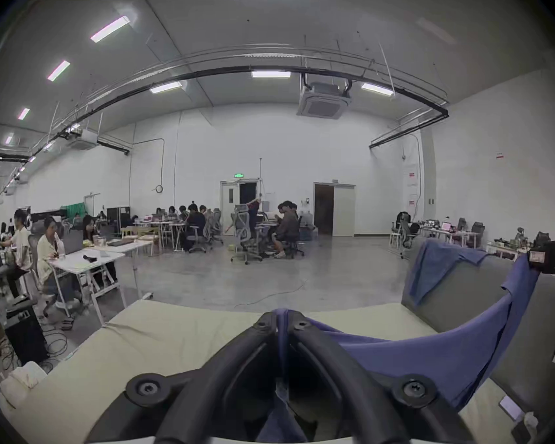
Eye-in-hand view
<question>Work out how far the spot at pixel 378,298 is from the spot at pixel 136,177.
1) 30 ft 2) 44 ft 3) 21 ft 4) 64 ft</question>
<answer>1</answer>
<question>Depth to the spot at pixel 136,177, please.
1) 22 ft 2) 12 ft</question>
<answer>1</answer>
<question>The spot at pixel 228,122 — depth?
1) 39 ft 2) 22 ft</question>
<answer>2</answer>
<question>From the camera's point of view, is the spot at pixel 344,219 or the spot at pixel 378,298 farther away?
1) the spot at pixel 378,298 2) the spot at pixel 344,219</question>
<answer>2</answer>
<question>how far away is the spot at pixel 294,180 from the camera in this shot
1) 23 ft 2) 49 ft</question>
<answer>1</answer>
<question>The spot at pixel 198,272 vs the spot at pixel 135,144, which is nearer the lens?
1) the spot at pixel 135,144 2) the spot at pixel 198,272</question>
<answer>2</answer>
